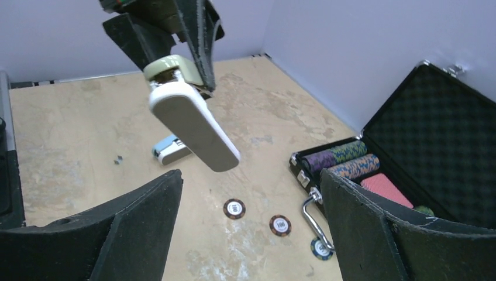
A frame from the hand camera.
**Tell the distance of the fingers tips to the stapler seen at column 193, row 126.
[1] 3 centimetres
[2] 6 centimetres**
[2]

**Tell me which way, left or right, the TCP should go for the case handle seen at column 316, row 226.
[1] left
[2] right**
[2]

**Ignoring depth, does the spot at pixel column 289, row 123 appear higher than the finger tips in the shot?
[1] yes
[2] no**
[1]

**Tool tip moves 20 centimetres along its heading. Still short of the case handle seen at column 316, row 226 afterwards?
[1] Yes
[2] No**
[2]

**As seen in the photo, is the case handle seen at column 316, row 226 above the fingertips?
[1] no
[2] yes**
[1]

